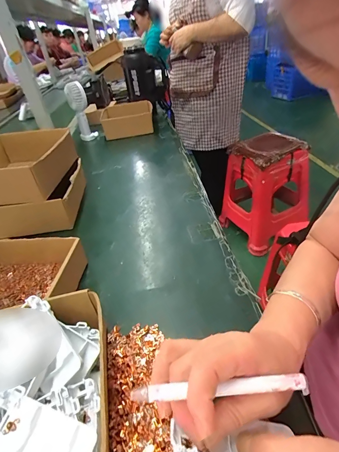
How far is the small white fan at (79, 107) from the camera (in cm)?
95.1
